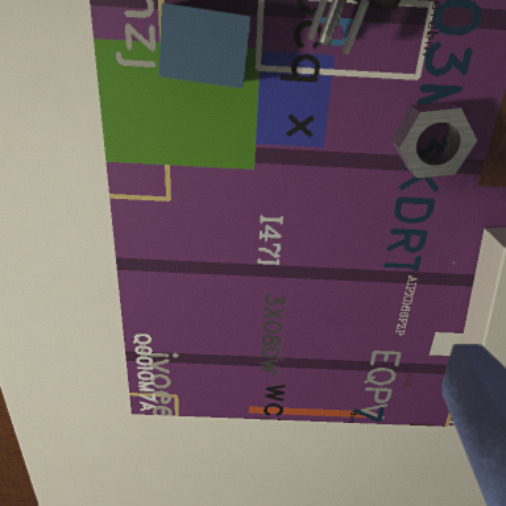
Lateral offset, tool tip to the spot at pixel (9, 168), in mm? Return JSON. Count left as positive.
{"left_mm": 97}

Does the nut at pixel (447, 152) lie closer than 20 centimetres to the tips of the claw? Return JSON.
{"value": true}

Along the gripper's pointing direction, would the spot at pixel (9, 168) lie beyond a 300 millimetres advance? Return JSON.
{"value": false}

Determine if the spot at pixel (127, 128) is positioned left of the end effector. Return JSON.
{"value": true}

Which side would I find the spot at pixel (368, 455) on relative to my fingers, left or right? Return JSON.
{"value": "right"}

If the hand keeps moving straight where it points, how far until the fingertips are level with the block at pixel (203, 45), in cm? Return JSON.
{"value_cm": 9.6}

